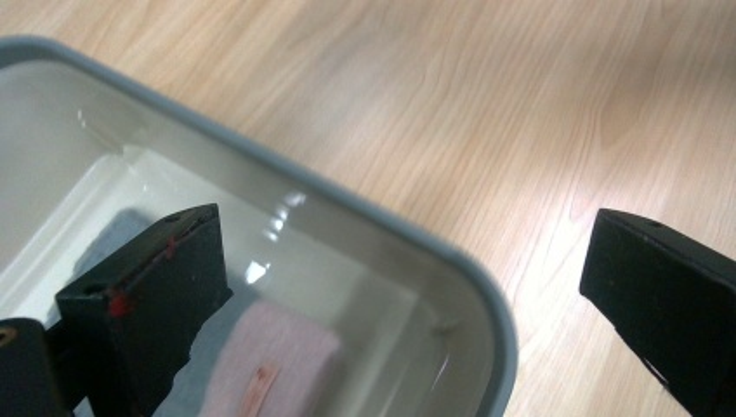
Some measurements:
Is it point (323, 296) or point (634, 226) that's farther from the camera? Tell me briefly.
Point (323, 296), it's more distant.
Is it point (533, 32) or point (622, 299) that's farther from the camera? Tell me briefly.
Point (533, 32), it's more distant.
Is it point (492, 398) or point (313, 89) that's farther from the camera? Tell me briefly.
Point (313, 89), it's more distant.
Compute the depth of point (422, 264) in camera coordinates. Use metres. Tell me briefly.
That's 0.168 metres.
